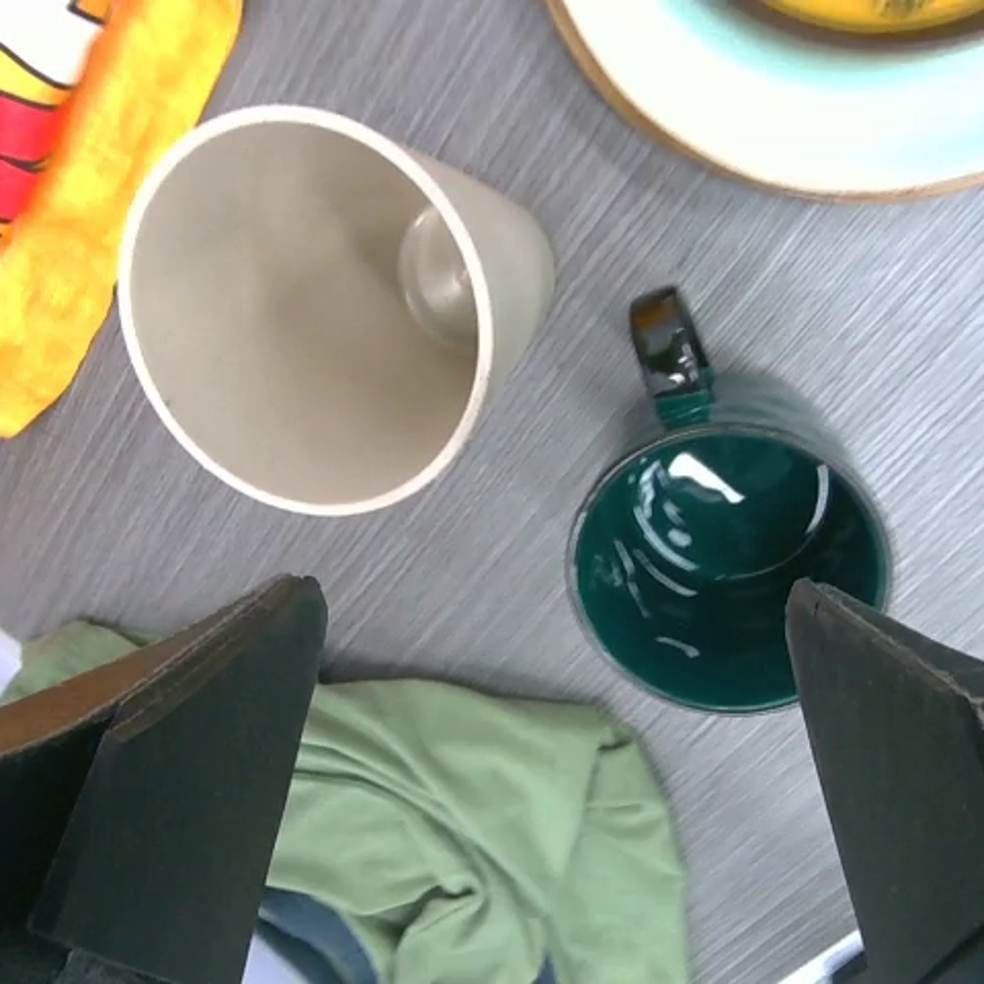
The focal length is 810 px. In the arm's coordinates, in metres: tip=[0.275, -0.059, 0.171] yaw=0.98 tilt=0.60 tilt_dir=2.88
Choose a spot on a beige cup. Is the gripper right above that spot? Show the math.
Beige cup: at (331, 296)
Going straight down, the gripper lands at: (614, 482)
Error right in the image ~ -0.095 m
Error up in the image ~ 0.046 m
Image right, in the arm's axes = (cos(yaw), sin(yaw)) = (cos(0.98), sin(0.98)) = (0.557, 0.830)
Image up, in the arm's axes = (-sin(yaw), cos(yaw)) = (-0.830, 0.557)
Move = error right * image right + error up * image up = -0.095 * (0.557, 0.830) + 0.046 * (-0.830, 0.557) = (-0.091, -0.053) m
Target = tip + move = (0.275, -0.059) + (-0.091, -0.053) = (0.184, -0.112) m
Length of the move = sqrt((-0.091)**2 + (-0.053)**2) = 0.105 m
Lined up (within 0.02 m)? 0.105 >= 0.02, so no
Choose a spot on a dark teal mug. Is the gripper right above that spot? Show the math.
Dark teal mug: at (736, 501)
Going straight down, the gripper lands at: (614, 482)
Error right in the image ~ 0.033 m
Error up in the image ~ -0.028 m
Image right, in the arm's axes = (cos(yaw), sin(yaw)) = (cos(0.98), sin(0.98)) = (0.557, 0.830)
Image up, in the arm's axes = (-sin(yaw), cos(yaw)) = (-0.830, 0.557)
Move = error right * image right + error up * image up = 0.033 * (0.557, 0.830) + (-0.028) * (-0.830, 0.557) = (0.042, 0.012) m
Target = tip + move = (0.275, -0.059) + (0.042, 0.012) = (0.317, -0.047) m
Length of the move = sqrt(0.042**2 + 0.012**2) = 0.044 m
Lined up (within 0.02 m)? 0.044 >= 0.02, so no
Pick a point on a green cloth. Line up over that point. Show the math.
Green cloth: at (484, 835)
Going straight down, the gripper lands at: (614, 482)
Error right in the image ~ -0.059 m
Error up in the image ~ -0.174 m
Image right, in the arm's axes = (cos(yaw), sin(yaw)) = (cos(0.98), sin(0.98)) = (0.557, 0.830)
Image up, in the arm's axes = (-sin(yaw), cos(yaw)) = (-0.830, 0.557)
Move = error right * image right + error up * image up = -0.059 * (0.557, 0.830) + (-0.174) * (-0.830, 0.557) = (0.112, -0.146) m
Target = tip + move = (0.275, -0.059) + (0.112, -0.146) = (0.387, -0.205) m
Length of the move = sqrt(0.112**2 + (-0.146)**2) = 0.184 m
Lined up already (within 0.02 m)? 0.184 >= 0.02, so no
